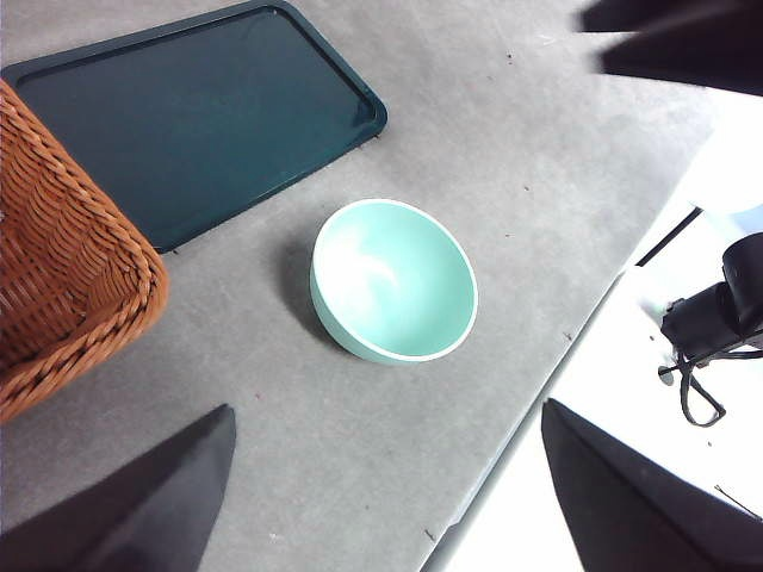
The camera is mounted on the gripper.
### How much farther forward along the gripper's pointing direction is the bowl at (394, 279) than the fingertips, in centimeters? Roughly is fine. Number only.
30

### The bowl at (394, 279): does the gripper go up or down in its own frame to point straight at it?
down

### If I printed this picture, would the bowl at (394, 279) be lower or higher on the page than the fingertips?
higher

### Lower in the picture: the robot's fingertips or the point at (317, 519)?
the point at (317, 519)

